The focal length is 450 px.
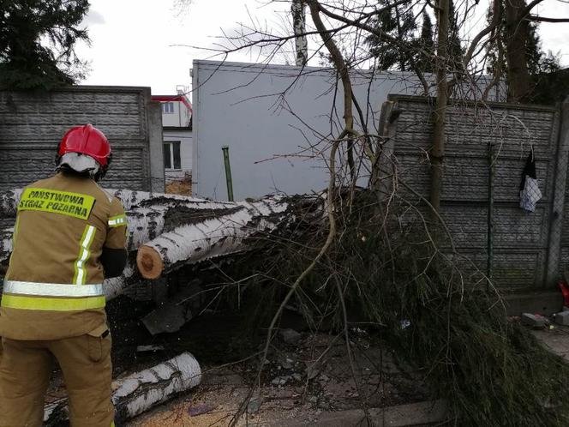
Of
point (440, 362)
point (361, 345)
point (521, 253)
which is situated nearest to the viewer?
point (440, 362)

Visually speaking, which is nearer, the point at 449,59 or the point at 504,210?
the point at 449,59

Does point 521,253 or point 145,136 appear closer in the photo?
point 145,136

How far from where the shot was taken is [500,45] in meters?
6.13

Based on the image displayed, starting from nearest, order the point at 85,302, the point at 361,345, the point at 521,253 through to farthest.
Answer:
the point at 85,302 < the point at 361,345 < the point at 521,253

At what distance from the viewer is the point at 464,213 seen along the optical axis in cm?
507

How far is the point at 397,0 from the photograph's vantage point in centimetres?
469

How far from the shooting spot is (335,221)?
10.7 feet

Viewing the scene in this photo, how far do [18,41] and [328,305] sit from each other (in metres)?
3.59

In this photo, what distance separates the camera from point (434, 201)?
4.58 metres

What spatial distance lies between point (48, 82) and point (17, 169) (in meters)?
0.88

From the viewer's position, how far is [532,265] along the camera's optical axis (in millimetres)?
5309

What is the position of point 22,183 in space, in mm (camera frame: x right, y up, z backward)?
(-2523, 293, -4320)

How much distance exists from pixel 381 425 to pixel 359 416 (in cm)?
15

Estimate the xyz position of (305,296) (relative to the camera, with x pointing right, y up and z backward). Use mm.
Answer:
(149, -586, -3174)

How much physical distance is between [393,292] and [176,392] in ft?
5.32

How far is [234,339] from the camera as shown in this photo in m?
3.63

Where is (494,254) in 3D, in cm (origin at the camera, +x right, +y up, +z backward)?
(244, -47, -521)

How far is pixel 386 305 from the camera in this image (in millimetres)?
3039

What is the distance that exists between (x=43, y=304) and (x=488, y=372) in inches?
98.4

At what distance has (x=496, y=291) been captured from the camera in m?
3.11

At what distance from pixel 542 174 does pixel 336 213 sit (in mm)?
3253
